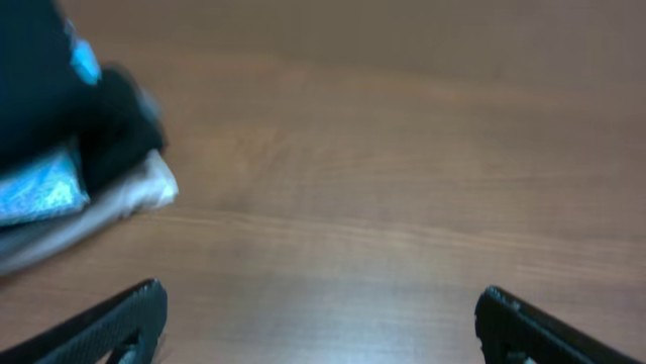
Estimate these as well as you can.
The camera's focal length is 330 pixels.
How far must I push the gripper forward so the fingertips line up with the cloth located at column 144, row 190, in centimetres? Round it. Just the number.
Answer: 23
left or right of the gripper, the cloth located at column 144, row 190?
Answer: left
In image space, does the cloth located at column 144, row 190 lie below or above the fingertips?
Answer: above
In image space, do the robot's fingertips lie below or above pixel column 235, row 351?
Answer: above
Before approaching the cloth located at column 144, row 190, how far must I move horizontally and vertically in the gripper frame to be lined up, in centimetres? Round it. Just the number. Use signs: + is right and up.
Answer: -19, -9
